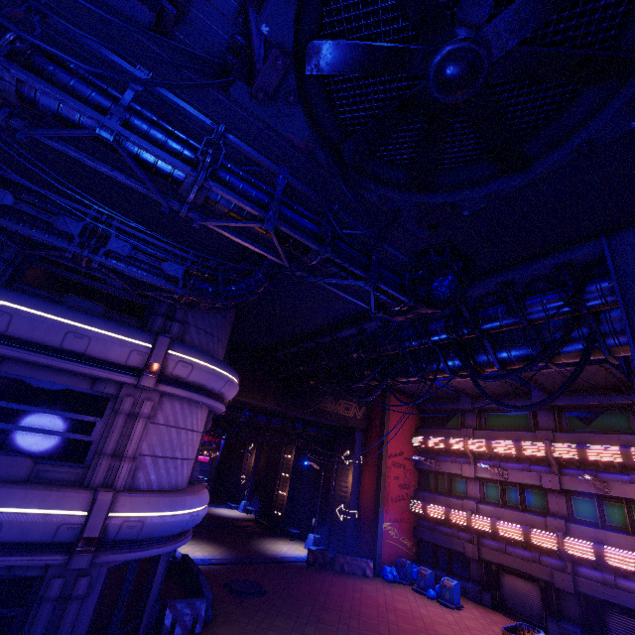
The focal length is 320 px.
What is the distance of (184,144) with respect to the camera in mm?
5062

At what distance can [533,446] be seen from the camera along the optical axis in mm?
19406

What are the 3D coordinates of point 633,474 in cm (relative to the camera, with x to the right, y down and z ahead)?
(1616, 804, 1623)

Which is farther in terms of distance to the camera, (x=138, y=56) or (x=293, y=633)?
(x=293, y=633)

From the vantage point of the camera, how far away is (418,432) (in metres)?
26.8

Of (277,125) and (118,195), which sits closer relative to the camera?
(277,125)

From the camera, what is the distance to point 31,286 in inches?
384

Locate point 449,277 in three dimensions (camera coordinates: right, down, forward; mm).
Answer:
(3778, -1146, 9055)

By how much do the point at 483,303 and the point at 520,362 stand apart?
2415 mm

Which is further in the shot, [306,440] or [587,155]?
[306,440]

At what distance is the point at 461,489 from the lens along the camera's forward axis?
2305cm

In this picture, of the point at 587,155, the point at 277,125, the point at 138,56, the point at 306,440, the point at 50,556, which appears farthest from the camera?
the point at 306,440

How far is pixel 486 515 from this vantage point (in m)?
20.6

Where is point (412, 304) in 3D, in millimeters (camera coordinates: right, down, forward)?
(2188, -309, 7332)

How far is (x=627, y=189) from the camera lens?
22.4 ft

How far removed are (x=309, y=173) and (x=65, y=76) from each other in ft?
15.5

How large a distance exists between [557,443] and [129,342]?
23.1 metres

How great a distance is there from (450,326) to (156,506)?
37.6 ft

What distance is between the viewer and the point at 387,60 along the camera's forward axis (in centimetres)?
463

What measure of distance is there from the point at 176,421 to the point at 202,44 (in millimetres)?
10694

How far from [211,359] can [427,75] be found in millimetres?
10398

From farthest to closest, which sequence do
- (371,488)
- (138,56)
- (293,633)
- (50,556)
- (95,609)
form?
1. (371,488)
2. (293,633)
3. (95,609)
4. (50,556)
5. (138,56)

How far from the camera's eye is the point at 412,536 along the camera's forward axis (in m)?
23.9
